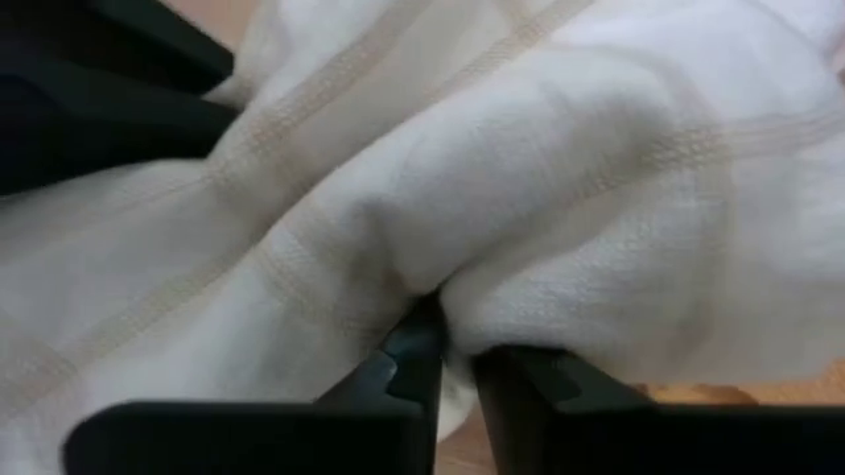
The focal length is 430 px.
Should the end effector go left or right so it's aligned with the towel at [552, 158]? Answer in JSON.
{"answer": "right"}
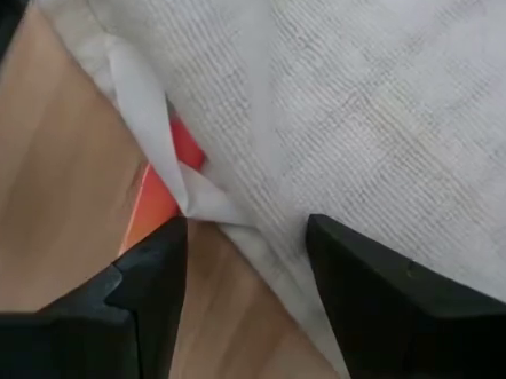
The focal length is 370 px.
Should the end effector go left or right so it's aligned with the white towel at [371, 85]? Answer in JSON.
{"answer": "right"}
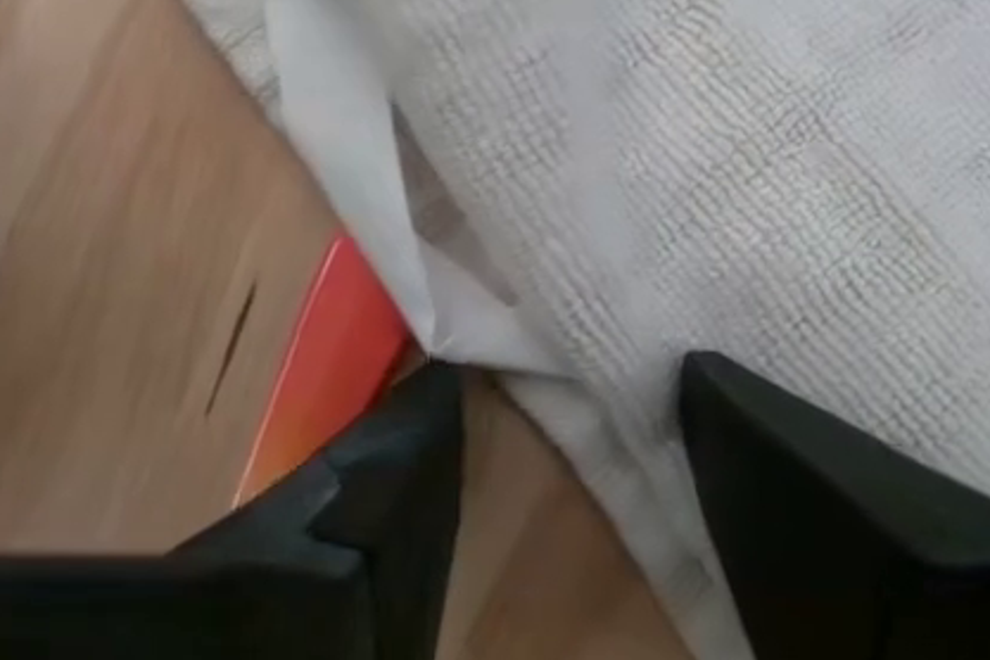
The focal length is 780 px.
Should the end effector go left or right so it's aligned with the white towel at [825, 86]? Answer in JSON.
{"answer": "right"}
